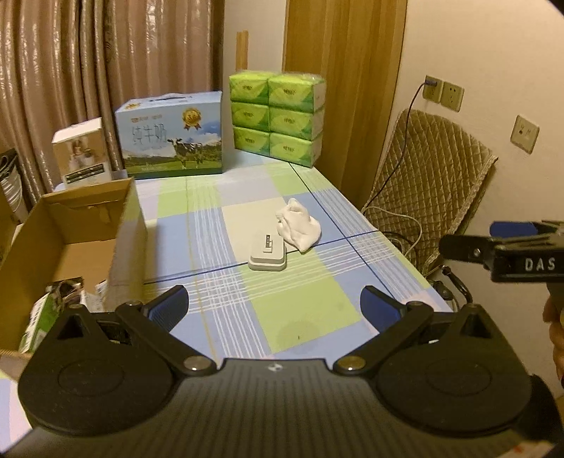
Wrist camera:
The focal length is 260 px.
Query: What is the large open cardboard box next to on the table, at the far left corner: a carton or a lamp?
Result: A carton.
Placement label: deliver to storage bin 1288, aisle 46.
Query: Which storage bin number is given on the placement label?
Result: Storage bin 1288.
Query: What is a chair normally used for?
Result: A chair is normally used for sitting.
Query: Compute the depth of pixel (326, 45) in camera coordinates. Answer in centimetres. Roughly is fine. Tell me briefly.
Result: Roughly 69 cm.
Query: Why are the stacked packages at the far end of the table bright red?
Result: The stacked packages are not red; they are green.
